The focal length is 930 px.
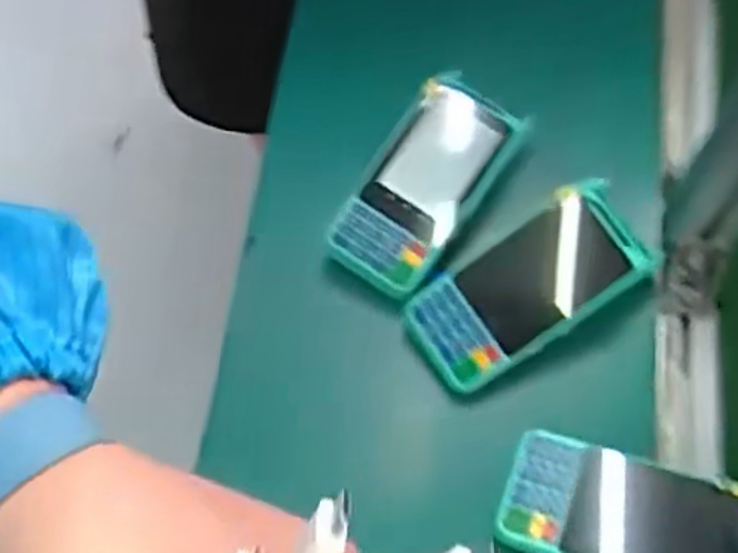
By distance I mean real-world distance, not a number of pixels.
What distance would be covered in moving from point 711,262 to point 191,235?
4.110 ft

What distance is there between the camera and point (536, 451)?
58.3cm

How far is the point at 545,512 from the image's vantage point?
56.2 centimetres

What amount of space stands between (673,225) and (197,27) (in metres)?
0.916

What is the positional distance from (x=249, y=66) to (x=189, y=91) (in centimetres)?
11.1

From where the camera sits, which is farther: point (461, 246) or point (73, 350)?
point (461, 246)

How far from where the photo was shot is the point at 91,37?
1.509 m

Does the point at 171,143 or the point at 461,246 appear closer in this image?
the point at 461,246

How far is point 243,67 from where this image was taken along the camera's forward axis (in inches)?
57.37

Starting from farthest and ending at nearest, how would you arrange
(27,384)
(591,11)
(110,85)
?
(110,85)
(591,11)
(27,384)

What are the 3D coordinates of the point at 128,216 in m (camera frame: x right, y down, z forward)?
(-0.456, -0.114, 1.765)

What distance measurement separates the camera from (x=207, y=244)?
177.1 centimetres

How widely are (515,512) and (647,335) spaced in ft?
0.580

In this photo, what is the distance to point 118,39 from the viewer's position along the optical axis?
58.21 inches

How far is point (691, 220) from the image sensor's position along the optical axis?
621 millimetres

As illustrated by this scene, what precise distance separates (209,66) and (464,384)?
954mm

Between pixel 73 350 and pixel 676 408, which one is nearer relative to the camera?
pixel 73 350

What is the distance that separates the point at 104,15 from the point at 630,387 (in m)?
1.110

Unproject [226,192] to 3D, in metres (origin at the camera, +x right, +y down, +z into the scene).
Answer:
(-0.253, -0.150, 1.660)

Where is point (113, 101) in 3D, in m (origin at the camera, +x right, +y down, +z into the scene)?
(-0.439, -0.301, 1.601)

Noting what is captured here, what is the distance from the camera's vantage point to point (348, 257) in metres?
0.659

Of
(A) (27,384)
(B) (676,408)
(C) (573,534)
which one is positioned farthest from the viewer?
(B) (676,408)

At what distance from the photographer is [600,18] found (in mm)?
948
